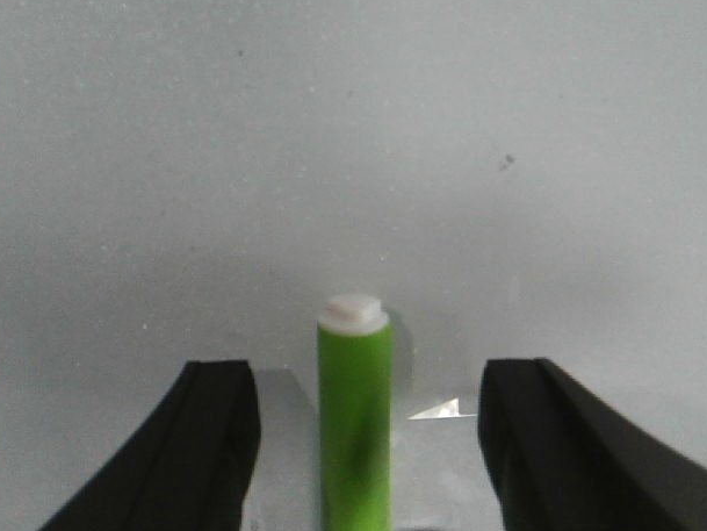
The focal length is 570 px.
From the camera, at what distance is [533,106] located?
122 mm

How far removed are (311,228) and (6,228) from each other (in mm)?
66

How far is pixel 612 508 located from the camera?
3.05 inches

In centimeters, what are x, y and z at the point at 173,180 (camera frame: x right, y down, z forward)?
(-3.9, -1.8, 12.4)

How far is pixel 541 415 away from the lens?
95mm

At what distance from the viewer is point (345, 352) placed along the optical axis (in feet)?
0.384

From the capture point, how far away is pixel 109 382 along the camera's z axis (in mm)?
132

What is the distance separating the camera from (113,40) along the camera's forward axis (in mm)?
119

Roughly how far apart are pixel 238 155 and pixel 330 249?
0.029 meters

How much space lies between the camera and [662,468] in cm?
7.6

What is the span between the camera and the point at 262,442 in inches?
5.33

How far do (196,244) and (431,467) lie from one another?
0.247ft

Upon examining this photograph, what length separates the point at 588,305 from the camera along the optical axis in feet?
0.428

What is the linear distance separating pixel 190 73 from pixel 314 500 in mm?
101

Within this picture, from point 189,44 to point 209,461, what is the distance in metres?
0.083

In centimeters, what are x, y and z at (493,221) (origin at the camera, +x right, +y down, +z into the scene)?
(3.1, -1.0, 12.7)

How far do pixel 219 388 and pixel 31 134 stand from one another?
7.0cm

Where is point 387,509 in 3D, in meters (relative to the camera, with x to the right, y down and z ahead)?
(0.008, 0.055, 0.131)
